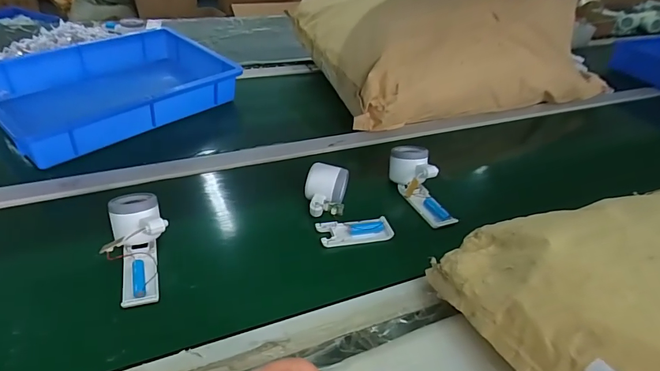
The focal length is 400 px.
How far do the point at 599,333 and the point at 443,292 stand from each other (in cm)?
15.0

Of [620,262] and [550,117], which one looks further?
[550,117]

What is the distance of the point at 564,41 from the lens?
0.917m

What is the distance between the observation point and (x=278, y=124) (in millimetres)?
835

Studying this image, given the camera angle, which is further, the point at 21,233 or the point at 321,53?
the point at 321,53

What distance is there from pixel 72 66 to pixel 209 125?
29.9 cm

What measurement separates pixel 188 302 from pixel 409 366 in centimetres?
25.4

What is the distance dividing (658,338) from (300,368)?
273mm

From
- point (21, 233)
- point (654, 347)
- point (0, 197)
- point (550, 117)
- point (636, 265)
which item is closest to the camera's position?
point (654, 347)

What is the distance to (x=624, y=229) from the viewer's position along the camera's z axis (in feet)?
1.293

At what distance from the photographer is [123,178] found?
1.955 ft

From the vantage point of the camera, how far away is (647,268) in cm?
36.2

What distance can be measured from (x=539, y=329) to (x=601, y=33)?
4.869 feet

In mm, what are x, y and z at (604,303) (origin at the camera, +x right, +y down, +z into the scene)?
(226, 99, 354)

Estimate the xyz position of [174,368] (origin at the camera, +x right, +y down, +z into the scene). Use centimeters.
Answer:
(-15.4, 18.1, 37.3)

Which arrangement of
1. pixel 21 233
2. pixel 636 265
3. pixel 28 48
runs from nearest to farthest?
pixel 636 265, pixel 21 233, pixel 28 48

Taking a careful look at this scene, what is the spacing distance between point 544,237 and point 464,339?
5.32 inches

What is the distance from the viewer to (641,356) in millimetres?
323

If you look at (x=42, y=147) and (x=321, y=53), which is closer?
(x=42, y=147)

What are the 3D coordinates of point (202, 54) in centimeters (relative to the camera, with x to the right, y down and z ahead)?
(-29.0, -29.5, 88.8)

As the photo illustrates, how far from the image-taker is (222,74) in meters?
0.789

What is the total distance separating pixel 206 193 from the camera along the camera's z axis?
0.636m

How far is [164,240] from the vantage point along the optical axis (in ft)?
1.944
